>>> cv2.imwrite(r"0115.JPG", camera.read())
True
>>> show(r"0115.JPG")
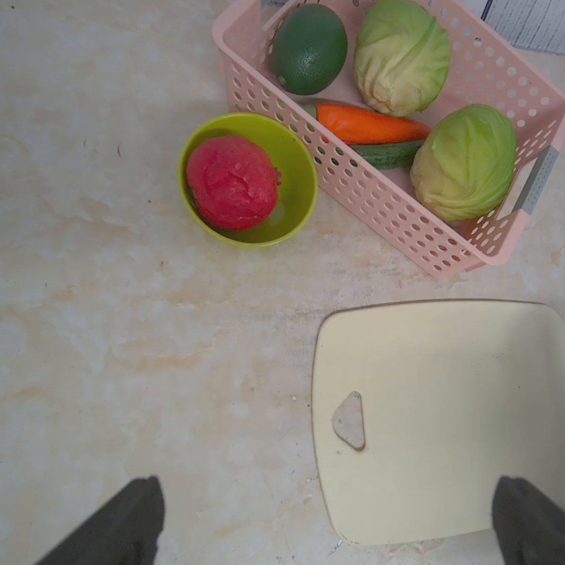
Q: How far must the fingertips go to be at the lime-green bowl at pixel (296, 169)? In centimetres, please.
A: approx. 26.3 cm
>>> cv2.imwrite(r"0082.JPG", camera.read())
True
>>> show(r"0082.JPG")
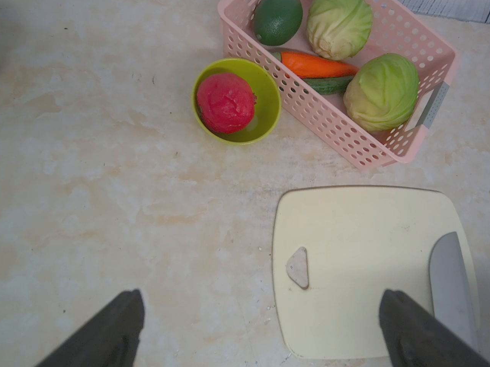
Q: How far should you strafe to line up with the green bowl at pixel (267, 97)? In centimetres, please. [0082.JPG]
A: right by 1.9 cm
